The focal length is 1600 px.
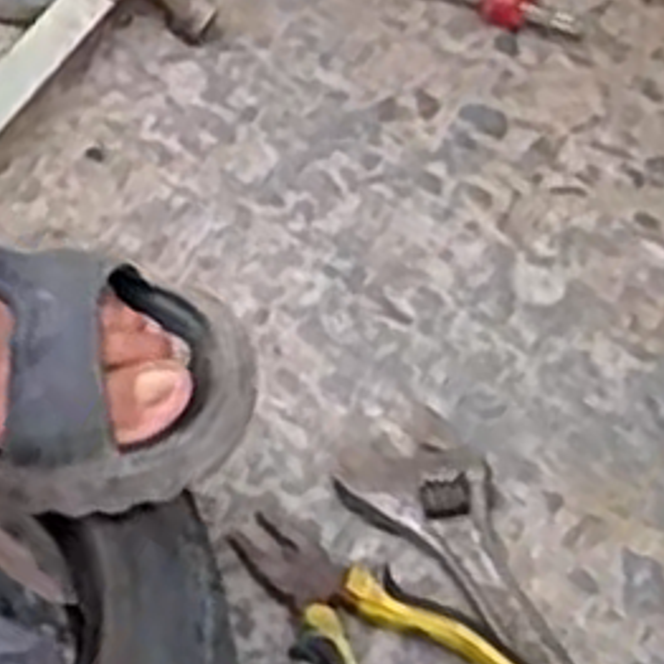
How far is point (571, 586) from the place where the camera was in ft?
2.593

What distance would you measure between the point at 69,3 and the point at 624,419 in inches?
16.10

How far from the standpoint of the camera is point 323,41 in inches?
38.91

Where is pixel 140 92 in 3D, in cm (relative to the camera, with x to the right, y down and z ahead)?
(-11.5, -14.3, 95.9)

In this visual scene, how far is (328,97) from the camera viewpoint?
96.6 cm

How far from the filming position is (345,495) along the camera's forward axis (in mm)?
804

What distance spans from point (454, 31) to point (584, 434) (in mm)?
294

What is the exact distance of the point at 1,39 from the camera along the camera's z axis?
990 mm

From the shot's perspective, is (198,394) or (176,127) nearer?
(198,394)

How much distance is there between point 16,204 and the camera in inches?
36.09

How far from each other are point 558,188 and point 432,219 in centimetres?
7.8

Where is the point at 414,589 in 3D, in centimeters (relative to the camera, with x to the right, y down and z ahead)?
(4.0, 12.6, 78.0)

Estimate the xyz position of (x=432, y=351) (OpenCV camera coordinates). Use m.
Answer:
(0.054, 0.010, 0.862)

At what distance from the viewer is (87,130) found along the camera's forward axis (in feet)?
3.090

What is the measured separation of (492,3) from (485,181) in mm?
141

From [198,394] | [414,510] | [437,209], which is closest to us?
[198,394]

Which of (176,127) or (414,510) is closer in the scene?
(414,510)

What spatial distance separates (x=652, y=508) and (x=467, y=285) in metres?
0.164

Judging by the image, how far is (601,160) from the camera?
3.110ft

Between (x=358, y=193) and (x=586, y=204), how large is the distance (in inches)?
5.15

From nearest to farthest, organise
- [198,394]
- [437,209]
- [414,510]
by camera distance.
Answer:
[198,394] → [414,510] → [437,209]

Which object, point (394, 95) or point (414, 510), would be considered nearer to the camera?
point (414, 510)

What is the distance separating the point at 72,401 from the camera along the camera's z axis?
0.645 m
